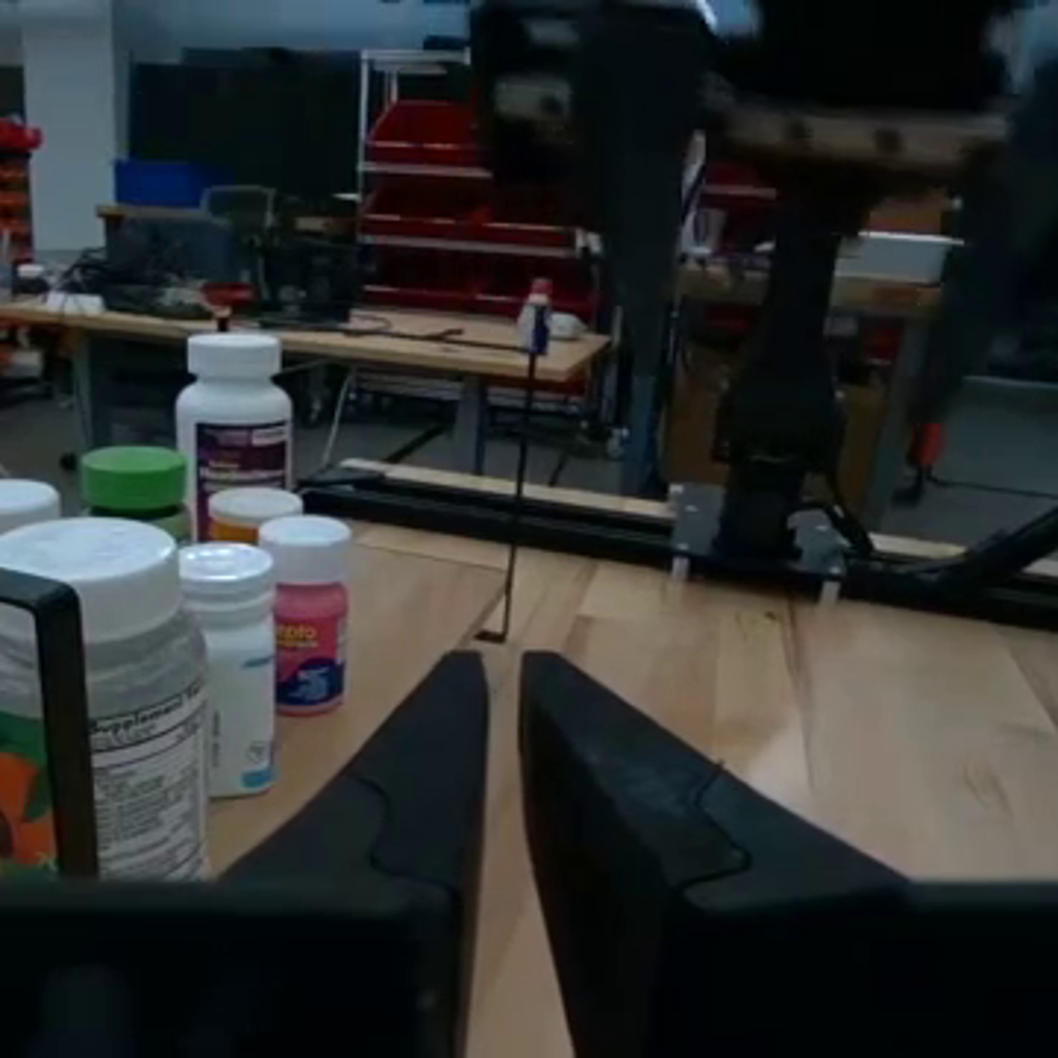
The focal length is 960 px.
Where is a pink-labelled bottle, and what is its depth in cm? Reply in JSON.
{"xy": [310, 542], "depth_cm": 38.7}
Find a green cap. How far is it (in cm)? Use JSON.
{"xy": [133, 489], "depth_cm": 31.4}
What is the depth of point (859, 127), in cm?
22.5
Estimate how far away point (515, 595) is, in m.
0.671
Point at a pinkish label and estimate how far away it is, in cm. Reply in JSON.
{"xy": [310, 677], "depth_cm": 41.1}
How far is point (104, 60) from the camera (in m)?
4.210
